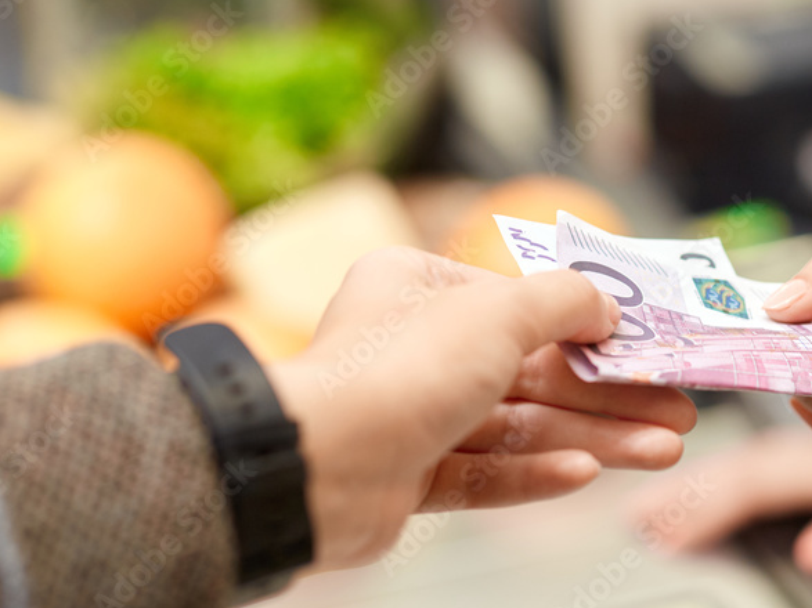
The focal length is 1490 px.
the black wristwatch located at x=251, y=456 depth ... 13.4 inches
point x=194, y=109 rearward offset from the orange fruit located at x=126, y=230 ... 4.1 inches
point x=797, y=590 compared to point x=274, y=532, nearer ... Point x=274, y=532
